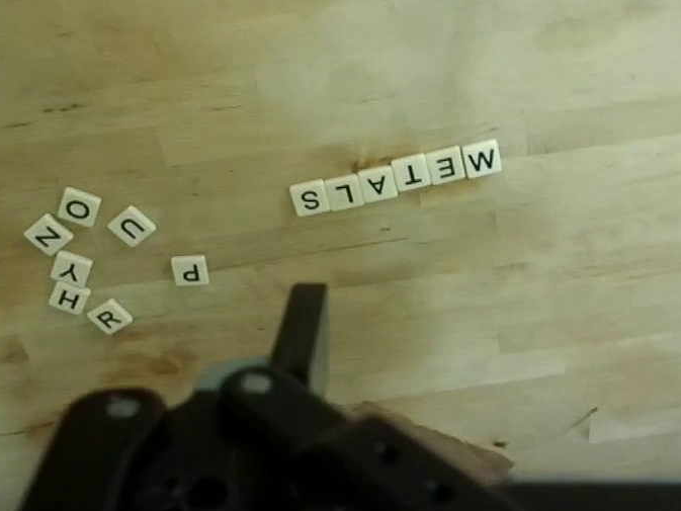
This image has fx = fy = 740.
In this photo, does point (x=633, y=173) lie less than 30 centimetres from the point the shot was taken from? no
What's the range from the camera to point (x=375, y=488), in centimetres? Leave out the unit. 8.6
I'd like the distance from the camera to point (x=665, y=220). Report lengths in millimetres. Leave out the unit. 418
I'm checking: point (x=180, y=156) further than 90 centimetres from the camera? no
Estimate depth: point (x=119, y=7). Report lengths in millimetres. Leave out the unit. 347
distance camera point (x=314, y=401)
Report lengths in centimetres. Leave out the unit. 11.2
